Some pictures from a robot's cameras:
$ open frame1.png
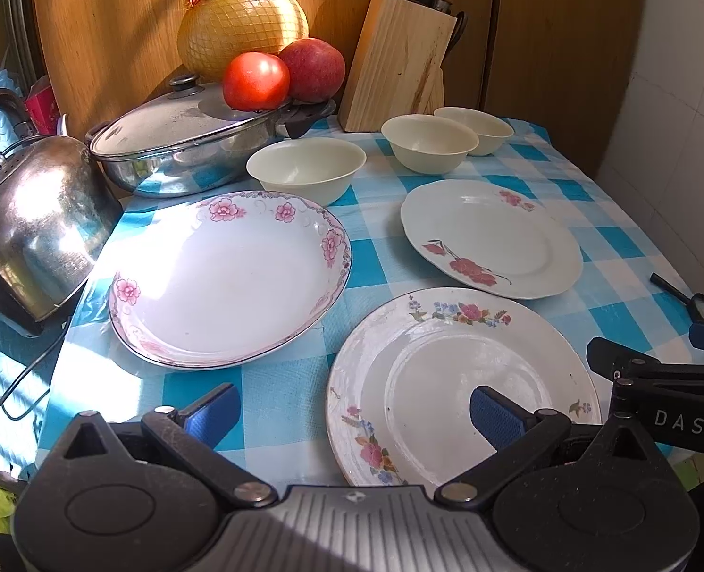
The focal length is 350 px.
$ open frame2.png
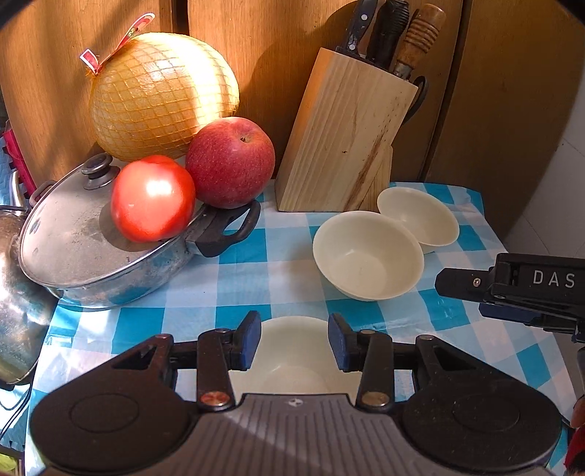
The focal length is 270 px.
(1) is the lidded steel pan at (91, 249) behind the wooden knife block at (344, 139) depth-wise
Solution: No.
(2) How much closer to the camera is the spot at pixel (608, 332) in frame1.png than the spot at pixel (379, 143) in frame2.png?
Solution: 6.5 cm.
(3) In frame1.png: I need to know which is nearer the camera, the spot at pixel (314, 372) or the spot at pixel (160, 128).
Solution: The spot at pixel (314, 372).
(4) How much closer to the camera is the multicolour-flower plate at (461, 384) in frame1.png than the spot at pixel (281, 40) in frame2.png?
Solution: 5.5 cm.
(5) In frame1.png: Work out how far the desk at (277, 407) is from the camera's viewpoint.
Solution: Approx. 19.6 cm.
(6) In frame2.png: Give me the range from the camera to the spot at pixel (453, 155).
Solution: Approx. 39.6 cm.
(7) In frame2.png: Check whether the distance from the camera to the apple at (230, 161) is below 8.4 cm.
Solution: No.
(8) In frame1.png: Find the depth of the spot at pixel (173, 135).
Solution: Approx. 28.6 cm.
